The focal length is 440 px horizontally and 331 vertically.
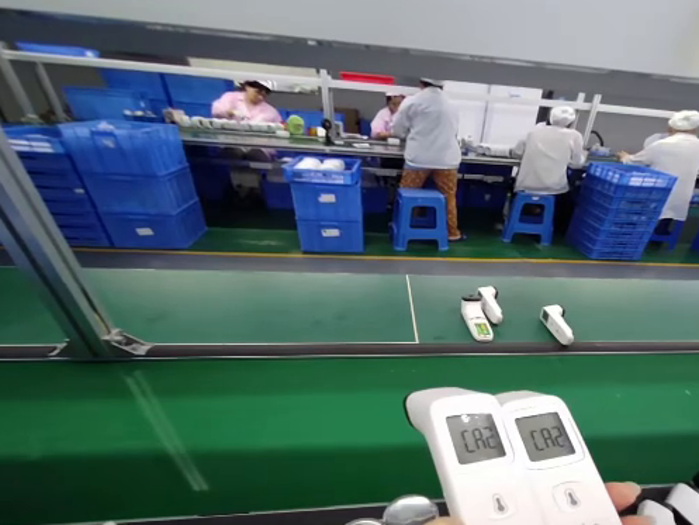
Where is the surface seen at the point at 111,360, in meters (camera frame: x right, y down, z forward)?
(-0.330, 0.191, 0.700)

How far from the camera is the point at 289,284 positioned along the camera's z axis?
0.972 metres

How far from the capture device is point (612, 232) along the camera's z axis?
297.7 centimetres

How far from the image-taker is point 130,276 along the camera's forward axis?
1.094 m

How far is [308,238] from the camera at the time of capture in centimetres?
307.4

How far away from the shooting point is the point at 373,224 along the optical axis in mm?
3737

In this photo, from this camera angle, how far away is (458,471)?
155mm

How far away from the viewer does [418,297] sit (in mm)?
862

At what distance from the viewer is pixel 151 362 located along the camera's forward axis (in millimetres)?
725

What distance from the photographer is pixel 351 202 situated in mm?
3110
